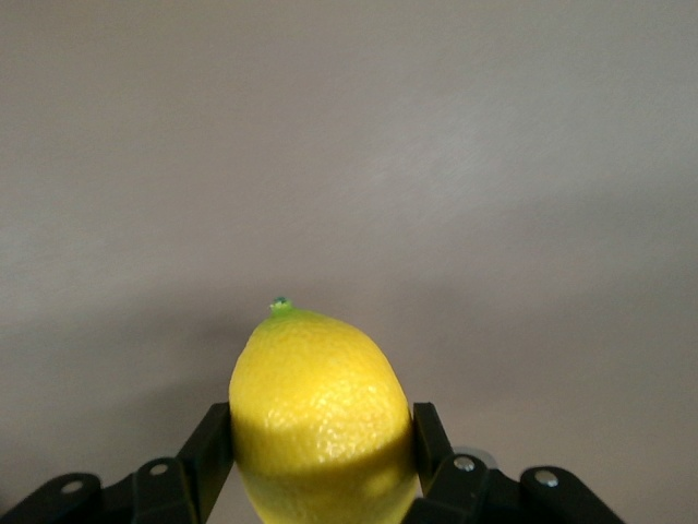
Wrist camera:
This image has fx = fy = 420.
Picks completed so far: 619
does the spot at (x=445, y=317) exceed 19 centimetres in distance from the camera Yes
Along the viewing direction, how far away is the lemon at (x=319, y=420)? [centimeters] 13.0 centimetres
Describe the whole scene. A lemon with a small green tip is between two black gripper fingers at the bottom of the view. The lower part of the lemon is in shadow. Behind it is a plain grey-beige surface with soft patches of light and shade.
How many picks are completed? 619 picks
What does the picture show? A yellow lemon sits between the two black fingers of a gripper, in front of a plain greyish surface.
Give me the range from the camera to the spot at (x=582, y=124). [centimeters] 26.6 centimetres
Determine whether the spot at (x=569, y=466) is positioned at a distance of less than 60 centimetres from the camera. Yes
